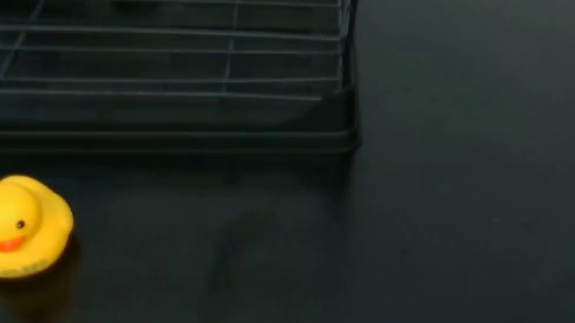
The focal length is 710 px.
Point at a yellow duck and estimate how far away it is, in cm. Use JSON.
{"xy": [36, 215], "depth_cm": 34.3}
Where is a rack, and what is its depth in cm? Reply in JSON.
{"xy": [187, 22], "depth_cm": 51.2}
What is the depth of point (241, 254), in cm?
36.7
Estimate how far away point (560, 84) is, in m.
0.51
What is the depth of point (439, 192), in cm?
41.4
